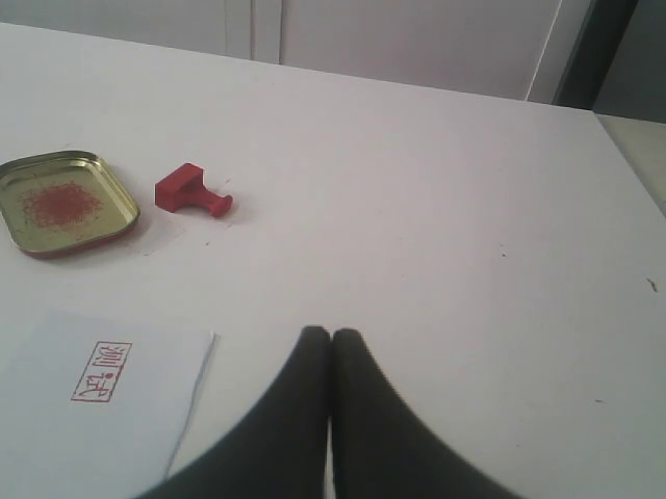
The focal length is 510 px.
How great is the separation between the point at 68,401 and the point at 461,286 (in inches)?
10.74

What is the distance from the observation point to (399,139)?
581 millimetres

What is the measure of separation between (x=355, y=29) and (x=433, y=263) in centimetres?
50.9

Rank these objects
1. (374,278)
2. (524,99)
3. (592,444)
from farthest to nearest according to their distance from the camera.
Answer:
(524,99) → (374,278) → (592,444)

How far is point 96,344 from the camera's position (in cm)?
32.2

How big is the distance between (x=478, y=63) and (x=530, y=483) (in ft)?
2.189

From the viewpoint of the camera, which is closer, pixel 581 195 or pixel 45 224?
pixel 45 224

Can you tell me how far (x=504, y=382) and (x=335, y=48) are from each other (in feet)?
2.058

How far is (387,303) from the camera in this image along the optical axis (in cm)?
37.2

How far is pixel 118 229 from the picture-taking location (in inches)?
15.77

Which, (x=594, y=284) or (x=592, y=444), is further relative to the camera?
(x=594, y=284)

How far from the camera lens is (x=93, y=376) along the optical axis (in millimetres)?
303

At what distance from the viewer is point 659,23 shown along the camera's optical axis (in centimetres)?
73.9

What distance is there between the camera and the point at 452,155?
56.4 centimetres

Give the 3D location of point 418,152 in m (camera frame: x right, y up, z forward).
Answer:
(0.095, 0.081, 0.561)

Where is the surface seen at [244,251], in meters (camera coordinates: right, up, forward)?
(-0.070, -0.020, 0.406)

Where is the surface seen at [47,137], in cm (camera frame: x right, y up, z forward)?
(-28.0, 8.7, 51.0)

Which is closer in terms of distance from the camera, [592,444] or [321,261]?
[592,444]

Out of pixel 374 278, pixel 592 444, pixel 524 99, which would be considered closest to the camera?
pixel 592 444

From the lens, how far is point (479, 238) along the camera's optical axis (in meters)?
0.445

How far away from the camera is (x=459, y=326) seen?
1.179 feet

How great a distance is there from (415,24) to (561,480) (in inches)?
26.36

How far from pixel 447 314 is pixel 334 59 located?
1.860 ft
